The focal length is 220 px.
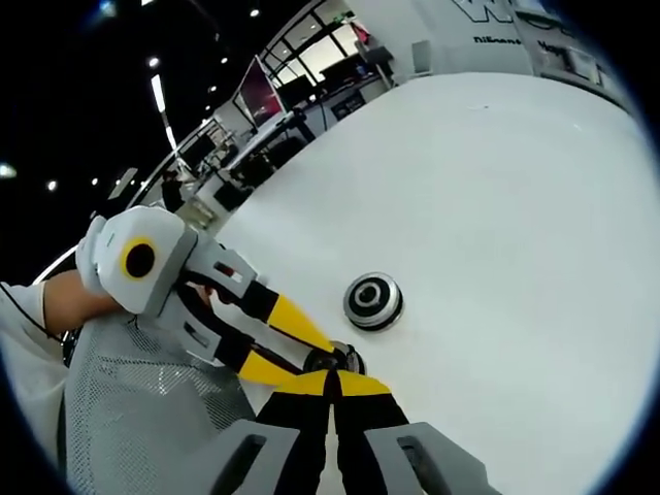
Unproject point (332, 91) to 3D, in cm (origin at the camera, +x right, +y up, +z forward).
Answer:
(0.3, 174.6, 169.0)

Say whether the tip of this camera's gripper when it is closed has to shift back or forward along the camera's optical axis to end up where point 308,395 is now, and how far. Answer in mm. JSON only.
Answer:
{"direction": "back", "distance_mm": 50}

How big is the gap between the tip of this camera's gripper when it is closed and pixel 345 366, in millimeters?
8

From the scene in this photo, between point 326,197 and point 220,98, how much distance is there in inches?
214.89

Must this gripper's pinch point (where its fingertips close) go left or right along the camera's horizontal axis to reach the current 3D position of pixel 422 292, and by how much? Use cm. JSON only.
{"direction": "right", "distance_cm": 6.3}

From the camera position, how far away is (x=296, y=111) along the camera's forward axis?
0.568 m

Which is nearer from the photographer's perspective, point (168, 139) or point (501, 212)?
point (501, 212)

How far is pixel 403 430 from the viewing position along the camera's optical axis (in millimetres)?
51

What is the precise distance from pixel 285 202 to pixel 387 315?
0.314m

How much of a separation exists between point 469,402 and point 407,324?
7.1cm

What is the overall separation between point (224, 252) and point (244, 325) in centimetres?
12.0

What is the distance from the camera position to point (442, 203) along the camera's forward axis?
19.0cm

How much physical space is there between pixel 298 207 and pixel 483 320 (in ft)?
0.988

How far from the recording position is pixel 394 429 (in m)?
0.052

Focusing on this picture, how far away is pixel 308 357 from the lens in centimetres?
14.5

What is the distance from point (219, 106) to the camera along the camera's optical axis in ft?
11.738

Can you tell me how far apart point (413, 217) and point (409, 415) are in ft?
0.565

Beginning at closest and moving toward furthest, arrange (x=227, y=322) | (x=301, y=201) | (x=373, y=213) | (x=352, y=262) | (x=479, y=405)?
1. (x=479, y=405)
2. (x=352, y=262)
3. (x=373, y=213)
4. (x=227, y=322)
5. (x=301, y=201)

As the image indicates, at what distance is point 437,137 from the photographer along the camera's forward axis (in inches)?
10.67

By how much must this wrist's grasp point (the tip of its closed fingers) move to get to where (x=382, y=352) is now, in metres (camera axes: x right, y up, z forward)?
(0.030, 0.001, 0.014)

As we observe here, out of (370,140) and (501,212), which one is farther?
(370,140)

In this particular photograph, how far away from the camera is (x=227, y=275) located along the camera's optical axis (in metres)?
0.148

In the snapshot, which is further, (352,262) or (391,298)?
(352,262)

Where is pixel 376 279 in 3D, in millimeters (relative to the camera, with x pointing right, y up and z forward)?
(32, -11, 156)

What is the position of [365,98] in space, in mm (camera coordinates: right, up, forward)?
(336, 1675, 1717)

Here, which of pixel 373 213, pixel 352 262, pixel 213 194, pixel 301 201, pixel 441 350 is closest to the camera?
pixel 441 350

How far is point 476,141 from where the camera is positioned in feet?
0.719
